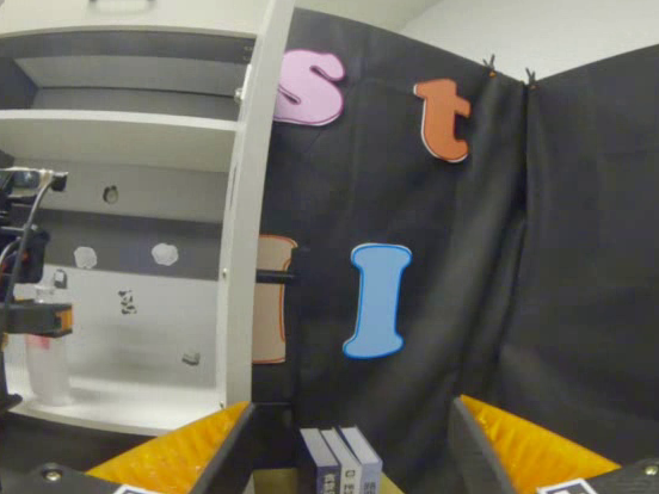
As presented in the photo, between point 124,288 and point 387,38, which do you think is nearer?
point 124,288

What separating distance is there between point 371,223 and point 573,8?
122.3cm

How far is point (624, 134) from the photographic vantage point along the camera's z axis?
65.0 cm

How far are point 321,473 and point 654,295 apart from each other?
0.775 metres

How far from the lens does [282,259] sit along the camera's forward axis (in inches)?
33.73

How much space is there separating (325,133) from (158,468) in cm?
87.7

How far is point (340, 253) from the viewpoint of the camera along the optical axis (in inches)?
35.02

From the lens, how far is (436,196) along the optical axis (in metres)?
0.917

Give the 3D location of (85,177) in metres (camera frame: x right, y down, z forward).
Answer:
(-0.509, -0.163, 0.659)

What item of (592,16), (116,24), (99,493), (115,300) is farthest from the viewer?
(592,16)

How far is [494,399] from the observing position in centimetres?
94.7

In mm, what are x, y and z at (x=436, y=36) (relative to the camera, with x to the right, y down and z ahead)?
(555, -1284, 1682)

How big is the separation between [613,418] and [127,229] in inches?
45.54

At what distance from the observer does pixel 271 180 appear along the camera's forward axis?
0.852 metres

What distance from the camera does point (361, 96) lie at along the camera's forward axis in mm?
889

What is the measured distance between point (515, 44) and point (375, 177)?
99.8 centimetres

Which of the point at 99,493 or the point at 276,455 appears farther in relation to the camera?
the point at 276,455

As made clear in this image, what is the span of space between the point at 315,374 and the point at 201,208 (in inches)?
20.77

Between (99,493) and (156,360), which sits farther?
(156,360)

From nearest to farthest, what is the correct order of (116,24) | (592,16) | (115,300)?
1. (116,24)
2. (115,300)
3. (592,16)

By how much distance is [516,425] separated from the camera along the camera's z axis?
0.367 feet

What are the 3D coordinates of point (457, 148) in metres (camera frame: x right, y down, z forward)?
(0.330, -0.290, 0.910)

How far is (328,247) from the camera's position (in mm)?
883
